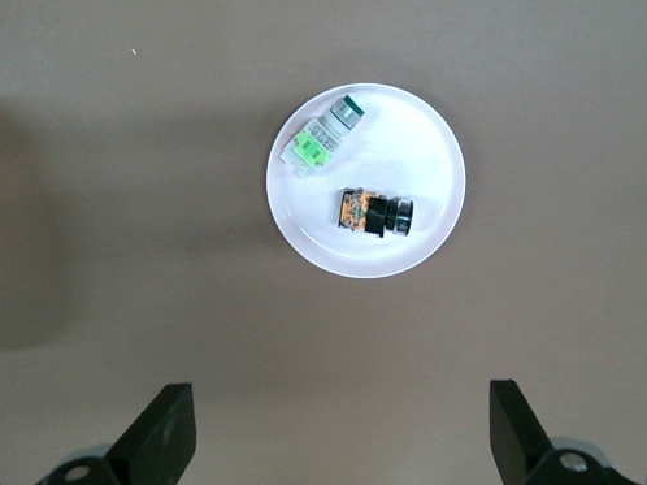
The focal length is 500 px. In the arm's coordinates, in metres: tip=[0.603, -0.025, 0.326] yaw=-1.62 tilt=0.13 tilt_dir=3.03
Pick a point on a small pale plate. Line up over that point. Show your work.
Small pale plate: pixel (437, 154)
Spot straight below the gripper: (362, 190)
Offset right in the picture ≈ 0.070 m
Offset up in the picture ≈ 0.033 m
Picture right, in the arm's axes = (cos(yaw), sin(yaw)) = (cos(-1.62), sin(-1.62)) = (-0.049, -0.999)
Picture up, in the arm's axes = (-sin(yaw), cos(yaw)) = (0.999, -0.049)
Move = offset right × picture right + offset up × picture up = 0.070 × (-0.049, -0.999) + 0.033 × (0.999, -0.049) = (0.030, -0.072) m
New position = tip + move = (0.603, -0.025) + (0.030, -0.072) = (0.633, -0.097) m
Distance to move = √(0.030² + (-0.072)²) = 0.078 m
Lined up before the move (within 0.02 m)? 0.078 ≥ 0.02, so no
